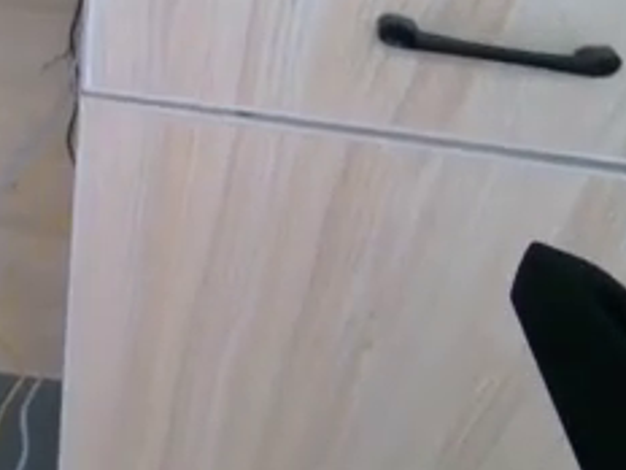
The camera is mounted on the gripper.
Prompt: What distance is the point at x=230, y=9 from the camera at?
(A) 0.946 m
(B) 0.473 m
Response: (B)

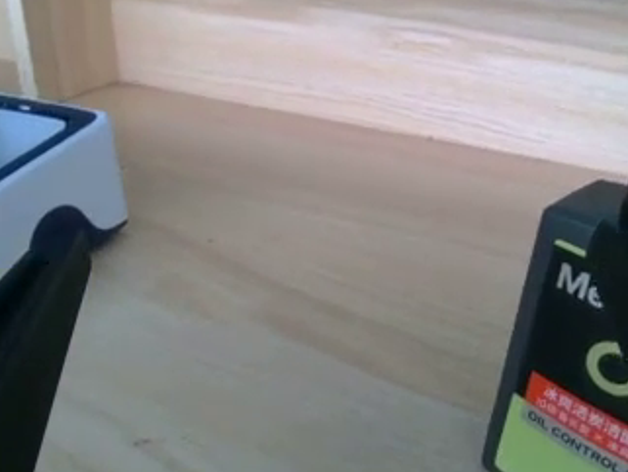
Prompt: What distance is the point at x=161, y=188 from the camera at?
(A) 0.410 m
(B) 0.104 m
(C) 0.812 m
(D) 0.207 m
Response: (A)

